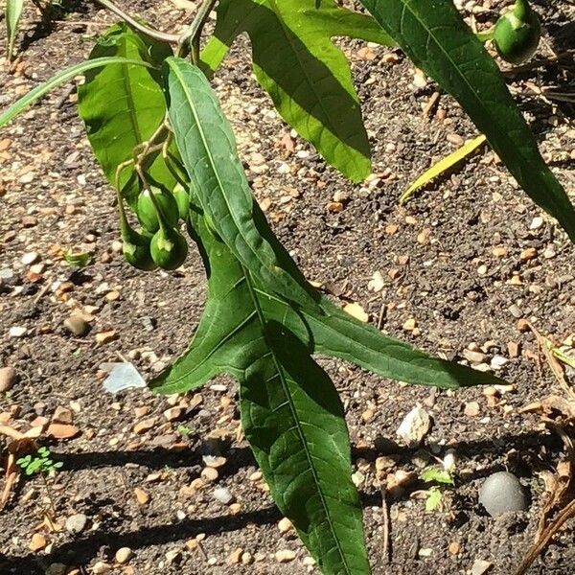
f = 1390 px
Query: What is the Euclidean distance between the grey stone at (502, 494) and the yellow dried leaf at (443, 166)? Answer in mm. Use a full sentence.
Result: Going straight from the grey stone at (502, 494) to the yellow dried leaf at (443, 166) covers 234 millimetres.
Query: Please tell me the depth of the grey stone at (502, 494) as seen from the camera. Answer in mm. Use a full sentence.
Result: The depth of the grey stone at (502, 494) is 770 millimetres.
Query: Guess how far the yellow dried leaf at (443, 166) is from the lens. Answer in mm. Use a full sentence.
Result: Relative to the camera, the yellow dried leaf at (443, 166) sits at a depth of 900 millimetres.
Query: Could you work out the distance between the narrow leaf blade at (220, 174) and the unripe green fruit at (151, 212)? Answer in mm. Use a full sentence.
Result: Between the narrow leaf blade at (220, 174) and the unripe green fruit at (151, 212), the distance is 75 millimetres.
